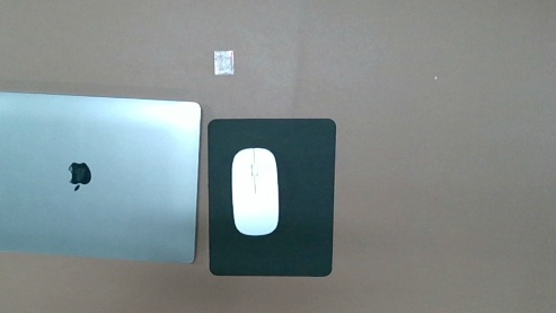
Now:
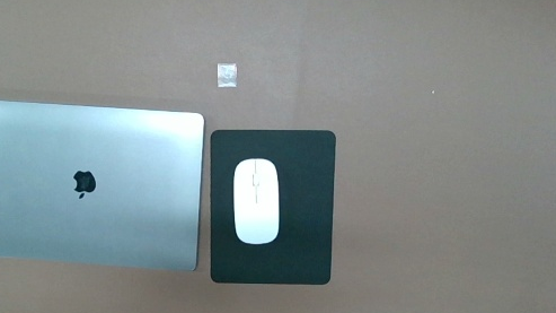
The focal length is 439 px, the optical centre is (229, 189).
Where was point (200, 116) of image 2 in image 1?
[196, 105]
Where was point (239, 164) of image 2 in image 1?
[237, 154]
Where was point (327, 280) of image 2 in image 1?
[328, 273]
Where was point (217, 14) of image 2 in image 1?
[213, 0]
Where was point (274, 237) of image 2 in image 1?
[274, 228]
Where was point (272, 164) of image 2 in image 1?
[271, 153]
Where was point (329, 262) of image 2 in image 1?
[330, 254]
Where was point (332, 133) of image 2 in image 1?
[332, 122]
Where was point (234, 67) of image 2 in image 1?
[231, 54]
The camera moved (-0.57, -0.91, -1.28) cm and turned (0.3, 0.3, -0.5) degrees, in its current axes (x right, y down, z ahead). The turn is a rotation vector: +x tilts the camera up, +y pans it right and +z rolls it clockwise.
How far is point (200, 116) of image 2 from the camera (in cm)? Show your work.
In image 1: (196, 105)
Lens distortion: small
With the camera's turn undone = (196, 105) rotated by (-0.3, -0.3, 0.5) degrees = (194, 107)
Shift in y = 107 - 116 = -9 px, too small to triangulate
Depth ≈ 56.4 cm
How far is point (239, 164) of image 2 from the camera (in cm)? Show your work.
In image 1: (237, 154)
Lens distortion: small
With the camera's turn undone = (237, 154) rotated by (-0.3, -0.3, 0.5) degrees = (235, 156)
Shift in y = 156 - 164 = -8 px, too small to triangulate
Depth ≈ 57.5 cm
